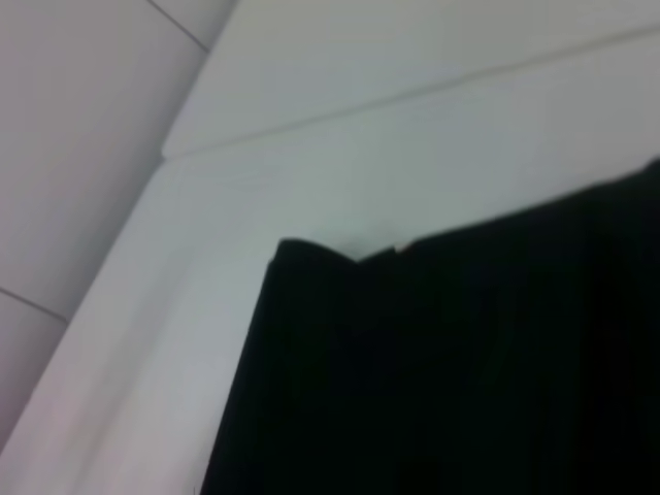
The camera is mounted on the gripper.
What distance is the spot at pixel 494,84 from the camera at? I'd estimate 386 mm.
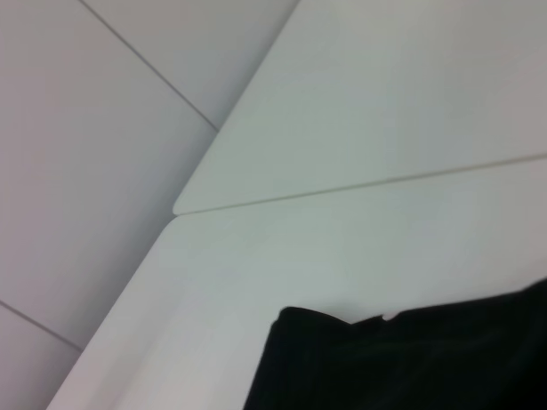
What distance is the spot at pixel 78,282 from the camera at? I'd estimate 750 mm.
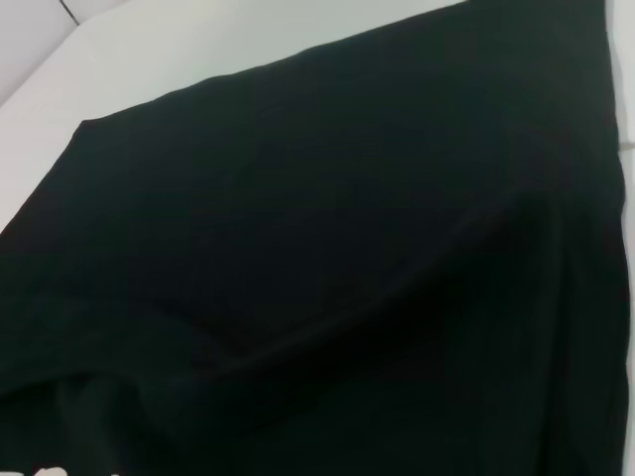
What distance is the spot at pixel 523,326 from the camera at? I'd estimate 250 mm.
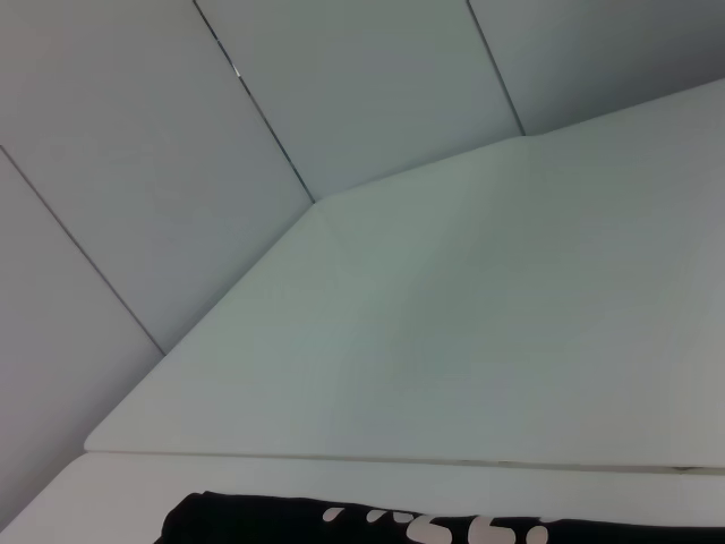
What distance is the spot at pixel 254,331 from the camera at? I'd estimate 848 mm.
